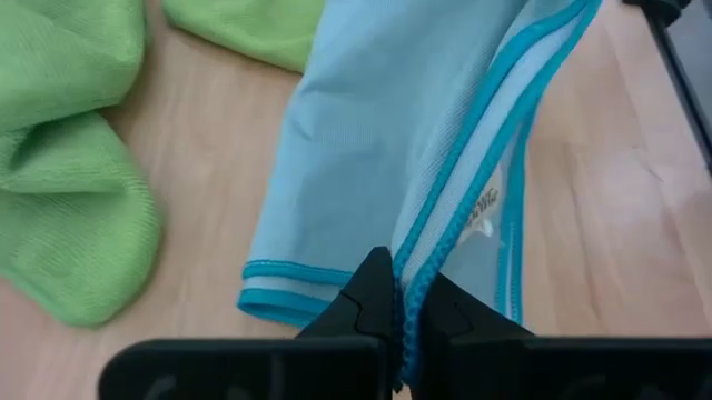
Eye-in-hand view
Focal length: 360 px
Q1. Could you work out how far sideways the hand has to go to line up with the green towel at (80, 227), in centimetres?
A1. Left: 12.8 cm.

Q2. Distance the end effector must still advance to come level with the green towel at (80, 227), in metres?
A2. Approx. 0.041 m.

